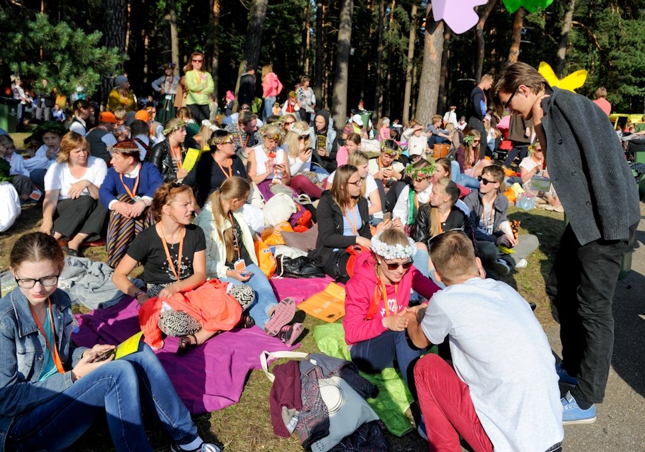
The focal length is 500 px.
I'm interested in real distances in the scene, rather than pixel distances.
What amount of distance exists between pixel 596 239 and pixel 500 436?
1.30 metres

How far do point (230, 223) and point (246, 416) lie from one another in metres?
2.11

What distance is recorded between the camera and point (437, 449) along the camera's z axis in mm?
2627

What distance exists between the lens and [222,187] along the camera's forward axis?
15.8 ft

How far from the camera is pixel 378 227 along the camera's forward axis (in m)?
5.56

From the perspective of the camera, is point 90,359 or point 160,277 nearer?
point 90,359

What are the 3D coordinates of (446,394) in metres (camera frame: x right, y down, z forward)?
(0.64, 0.87, 2.55)

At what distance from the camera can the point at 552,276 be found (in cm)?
338

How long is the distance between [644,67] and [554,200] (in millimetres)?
23534

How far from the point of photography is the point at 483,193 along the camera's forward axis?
19.6ft

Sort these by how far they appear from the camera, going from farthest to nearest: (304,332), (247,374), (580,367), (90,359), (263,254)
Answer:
(263,254) > (304,332) > (247,374) > (580,367) > (90,359)

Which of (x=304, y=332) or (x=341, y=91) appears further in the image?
(x=341, y=91)

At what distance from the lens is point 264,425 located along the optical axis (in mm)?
3109

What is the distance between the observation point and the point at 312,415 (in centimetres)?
289

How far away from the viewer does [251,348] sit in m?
3.96

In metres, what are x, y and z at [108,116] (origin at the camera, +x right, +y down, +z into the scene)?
(-3.63, -1.86, 8.43)

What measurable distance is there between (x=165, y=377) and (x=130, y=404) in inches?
9.9

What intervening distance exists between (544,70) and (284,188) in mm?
5229

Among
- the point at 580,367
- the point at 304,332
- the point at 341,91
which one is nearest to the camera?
the point at 580,367

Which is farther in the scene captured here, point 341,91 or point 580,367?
point 341,91

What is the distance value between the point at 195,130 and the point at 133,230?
4633 millimetres

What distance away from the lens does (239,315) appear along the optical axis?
13.6 ft

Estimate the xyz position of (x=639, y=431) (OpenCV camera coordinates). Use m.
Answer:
(2.02, 1.31, 3.16)
